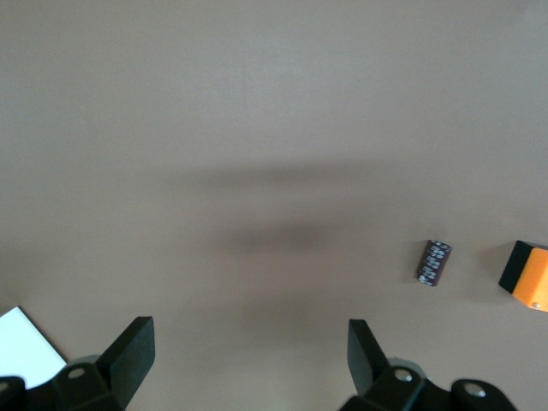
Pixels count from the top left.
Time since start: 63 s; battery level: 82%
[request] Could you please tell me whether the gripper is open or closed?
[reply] It is open.
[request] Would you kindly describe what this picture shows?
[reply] Two black gripper fingers reach over a plain greyish surface with a small dark item with pale writing, an orange and black object at the right edge, and a white object at the lower left.
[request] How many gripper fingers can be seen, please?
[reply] There are two gripper fingers.
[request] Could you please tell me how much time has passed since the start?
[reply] 63 s
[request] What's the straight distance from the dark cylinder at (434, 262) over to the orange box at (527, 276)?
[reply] ~126 millimeters
